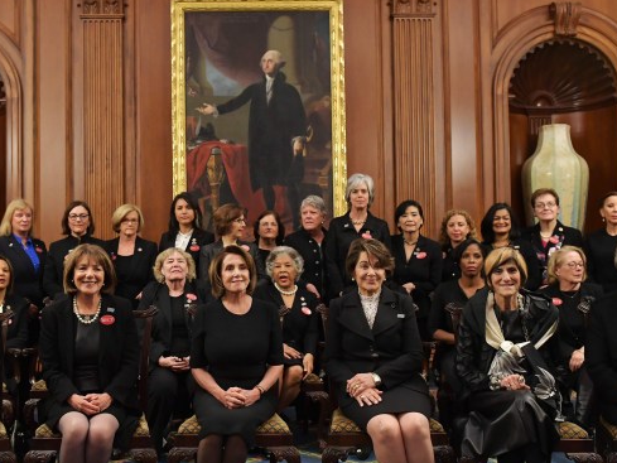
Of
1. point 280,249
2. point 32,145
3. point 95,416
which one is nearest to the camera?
point 95,416

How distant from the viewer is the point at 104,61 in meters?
7.32

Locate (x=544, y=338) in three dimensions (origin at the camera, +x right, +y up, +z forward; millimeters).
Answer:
(1130, -517, 3890)

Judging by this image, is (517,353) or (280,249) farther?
(280,249)

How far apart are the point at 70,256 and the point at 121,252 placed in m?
1.68

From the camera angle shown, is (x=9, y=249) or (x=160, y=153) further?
(x=160, y=153)

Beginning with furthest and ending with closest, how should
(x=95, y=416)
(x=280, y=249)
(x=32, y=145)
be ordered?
(x=32, y=145) > (x=280, y=249) > (x=95, y=416)

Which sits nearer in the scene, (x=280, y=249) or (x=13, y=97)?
(x=280, y=249)

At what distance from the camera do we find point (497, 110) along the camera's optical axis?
303 inches

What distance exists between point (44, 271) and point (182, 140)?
2202mm

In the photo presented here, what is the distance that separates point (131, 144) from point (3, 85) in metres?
1.49

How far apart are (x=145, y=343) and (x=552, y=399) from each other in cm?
200

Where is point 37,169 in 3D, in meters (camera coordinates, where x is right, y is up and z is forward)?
(-2.55, 0.58, 7.26)

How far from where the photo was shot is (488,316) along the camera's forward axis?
3.92m

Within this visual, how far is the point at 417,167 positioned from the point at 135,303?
3224mm

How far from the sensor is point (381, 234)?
233 inches

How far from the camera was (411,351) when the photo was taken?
4.05 meters

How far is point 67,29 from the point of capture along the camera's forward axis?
24.1ft

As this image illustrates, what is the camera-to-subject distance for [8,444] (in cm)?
360

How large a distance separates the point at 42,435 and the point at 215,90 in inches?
175

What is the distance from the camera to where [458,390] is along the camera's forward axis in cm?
392

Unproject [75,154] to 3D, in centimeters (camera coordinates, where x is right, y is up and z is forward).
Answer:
(-220, 73, 731)

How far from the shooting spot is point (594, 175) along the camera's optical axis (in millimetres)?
8230
